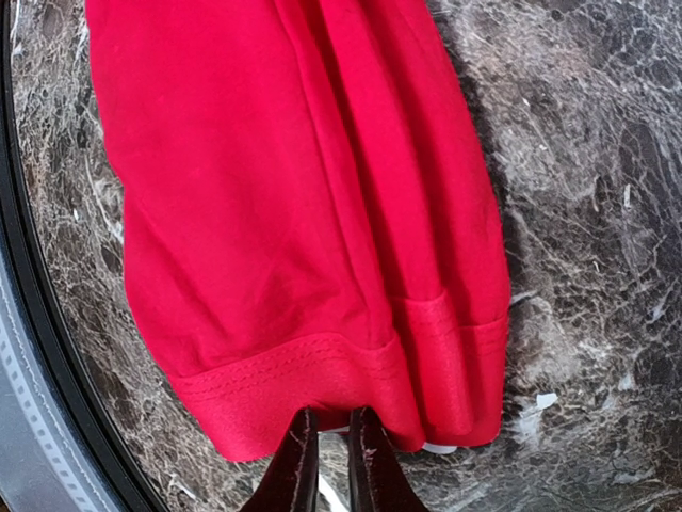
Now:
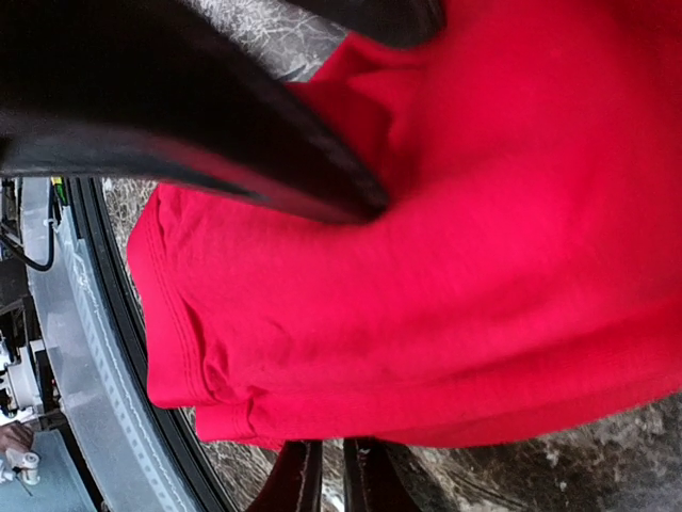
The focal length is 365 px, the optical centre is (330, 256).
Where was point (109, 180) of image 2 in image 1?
[20, 45]
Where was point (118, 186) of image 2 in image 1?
[28, 47]
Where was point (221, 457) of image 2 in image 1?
[69, 287]
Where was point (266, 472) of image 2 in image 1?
[107, 284]
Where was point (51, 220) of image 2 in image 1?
out of view
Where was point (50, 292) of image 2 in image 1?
out of view
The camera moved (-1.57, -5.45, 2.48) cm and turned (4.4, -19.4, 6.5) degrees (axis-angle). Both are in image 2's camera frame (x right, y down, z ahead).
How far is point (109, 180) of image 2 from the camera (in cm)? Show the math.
Match in image 1: (20, 45)
Lens distortion: too large to triangulate
Estimated depth ≈ 18.9 cm
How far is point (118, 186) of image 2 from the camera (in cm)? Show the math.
Match in image 1: (28, 47)
Lens distortion: too large to triangulate
Estimated depth ≈ 17.9 cm
